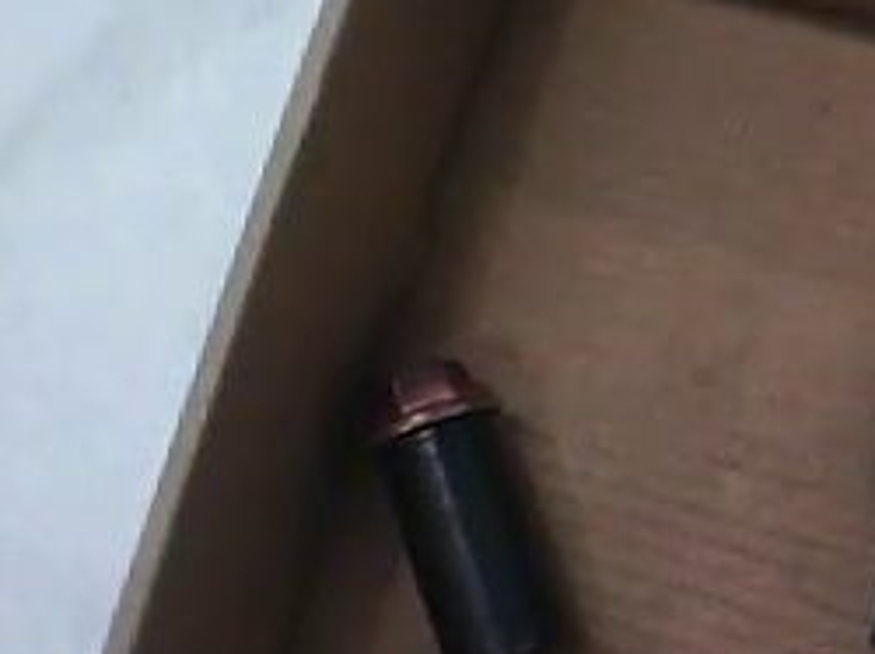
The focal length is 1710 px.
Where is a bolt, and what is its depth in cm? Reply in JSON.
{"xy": [456, 501], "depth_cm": 24.1}
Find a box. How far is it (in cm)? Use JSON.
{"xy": [691, 127], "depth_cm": 26.0}
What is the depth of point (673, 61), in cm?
26.4
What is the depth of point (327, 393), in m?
0.24
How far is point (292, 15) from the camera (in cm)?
27.8
